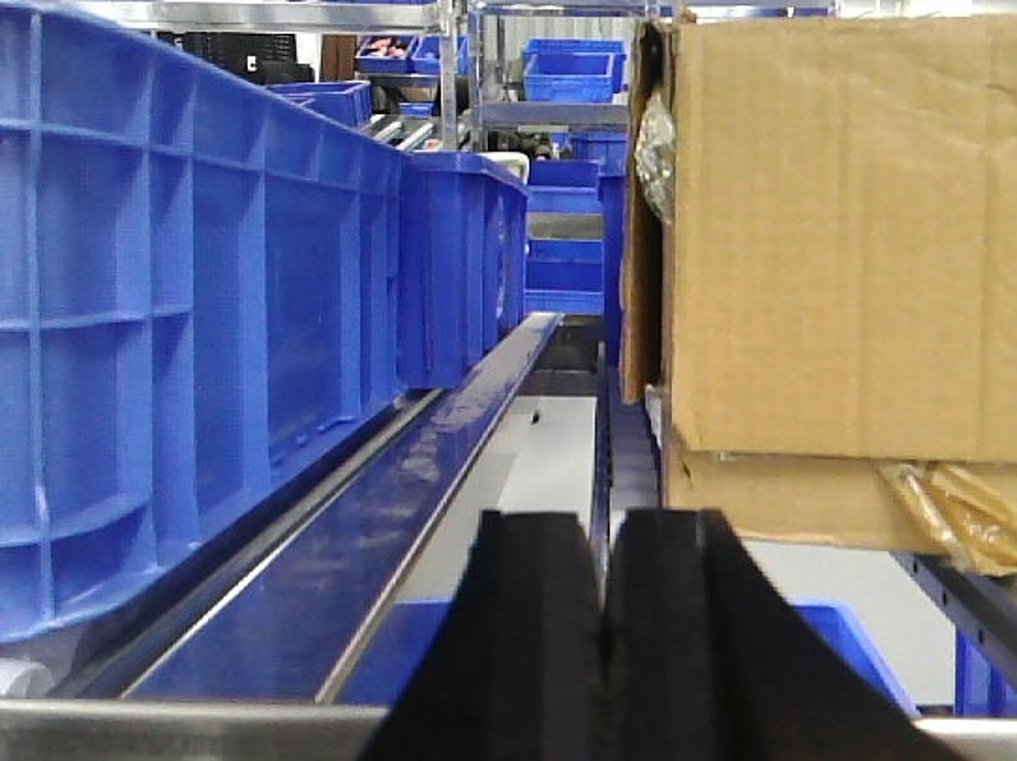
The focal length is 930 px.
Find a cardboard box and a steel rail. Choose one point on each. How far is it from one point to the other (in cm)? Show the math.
Cardboard box: pixel (939, 244), depth ~ 32.0 cm
Steel rail: pixel (171, 750), depth ~ 20.5 cm
Difference in the image plane ~ 24.1 cm
Depth difference = 32.0 - 20.5 = 11.5 cm
Total distance = sqrt(difference in the image plane**2 + depth difference**2) = sqrt(24.1**2 + 11.5**2) = 26.7 cm
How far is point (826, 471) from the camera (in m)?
0.337
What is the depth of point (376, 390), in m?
0.548
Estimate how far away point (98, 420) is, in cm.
26.2
